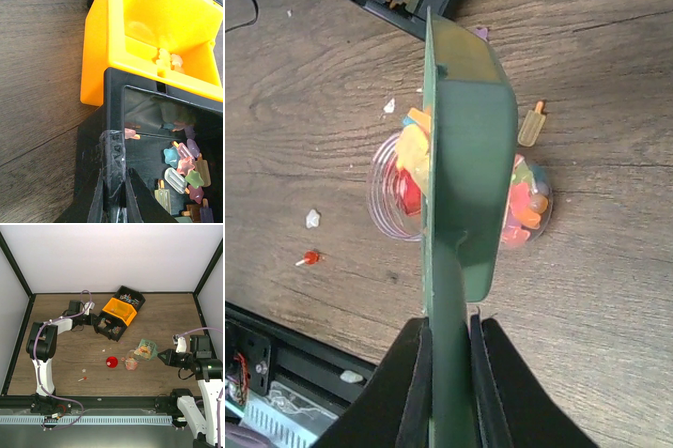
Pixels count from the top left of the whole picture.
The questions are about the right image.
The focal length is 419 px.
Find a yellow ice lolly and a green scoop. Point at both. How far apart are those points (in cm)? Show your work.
Yellow ice lolly: pixel (532, 125), depth ~ 32.7 cm
Green scoop: pixel (470, 149), depth ~ 10.6 cm
Offset in the image plane ~ 7.5 cm
Depth offset = 32.7 - 10.6 = 22.1 cm
Straight-line distance = sqrt(offset in the image plane**2 + depth offset**2) = sqrt(7.5**2 + 22.1**2) = 23.3 cm
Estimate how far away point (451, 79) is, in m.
0.106
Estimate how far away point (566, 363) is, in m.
0.295
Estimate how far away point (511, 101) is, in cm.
10.9
